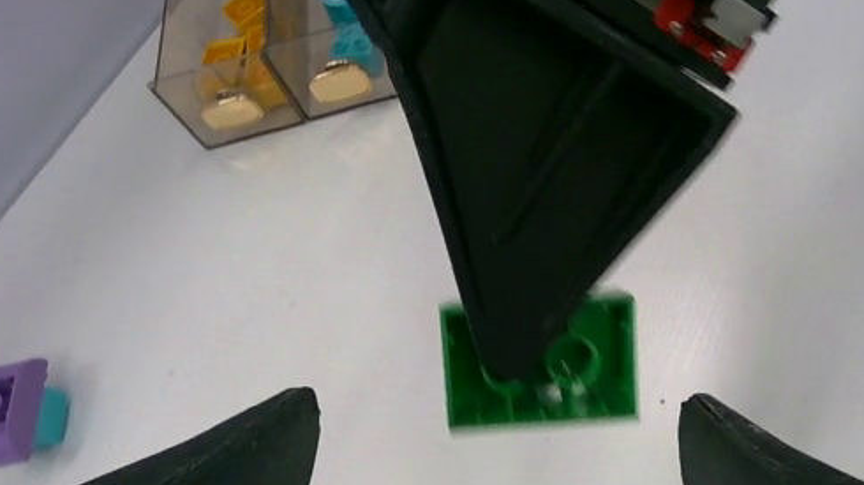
An arm moving in from the image's left side grabs the first object it reaches horizontally. Which is it, the purple brick at pixel (6, 395) or the green lego at pixel (586, 380)? Answer in JSON.
Answer:
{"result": "the purple brick"}
Moving straight at a fixed speed, which of the purple brick at pixel (6, 395) or the green lego at pixel (586, 380) would take the camera fewer seconds to touch? Answer in JSON.
Answer:
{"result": "the green lego"}
If the gripper swept sideways toward the purple brick at pixel (6, 395), which of its sides, right or left, would the gripper reach first, as seen from the camera? Answer in JSON.
Answer:
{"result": "right"}
